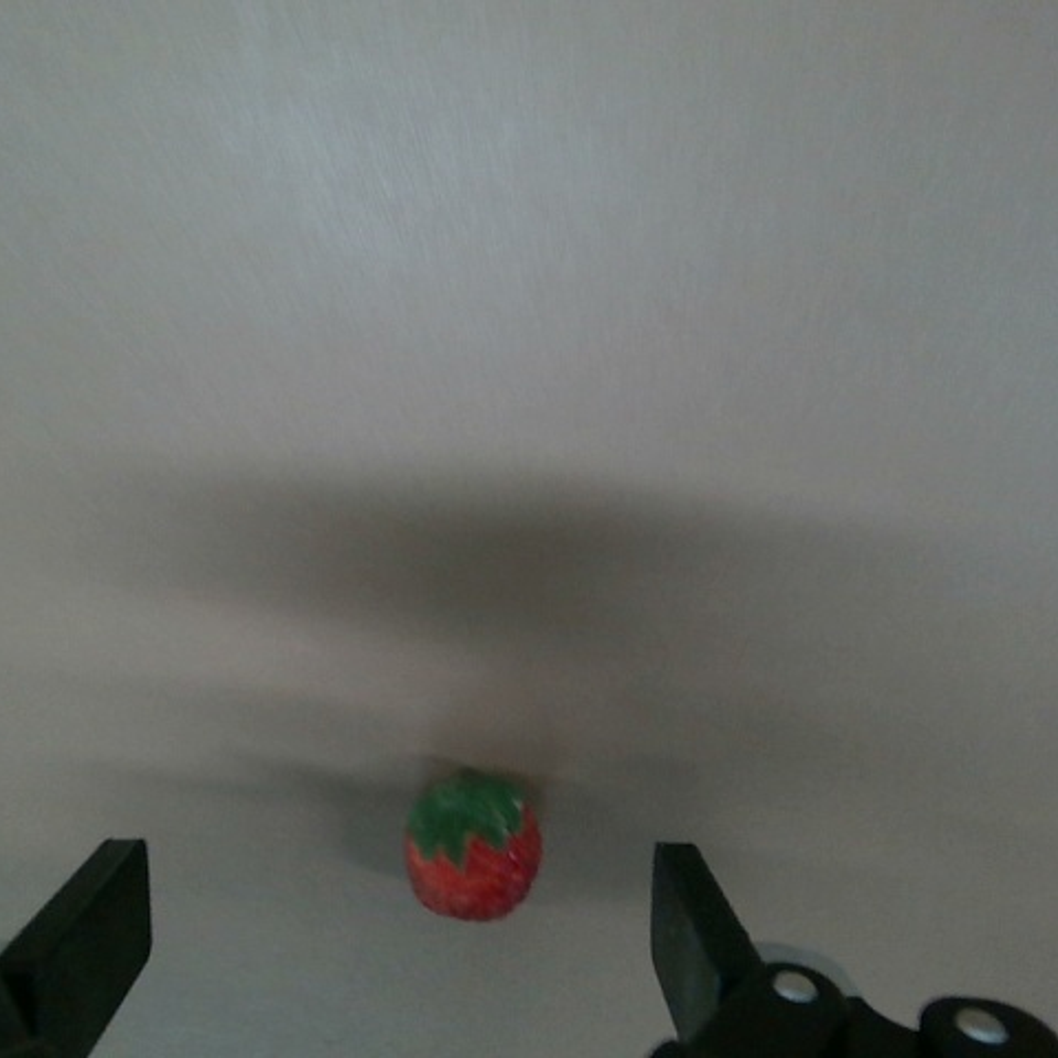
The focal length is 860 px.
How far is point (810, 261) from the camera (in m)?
0.183
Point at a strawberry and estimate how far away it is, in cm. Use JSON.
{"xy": [472, 827], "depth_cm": 19.0}
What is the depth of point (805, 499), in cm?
19.3
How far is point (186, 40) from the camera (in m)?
0.175
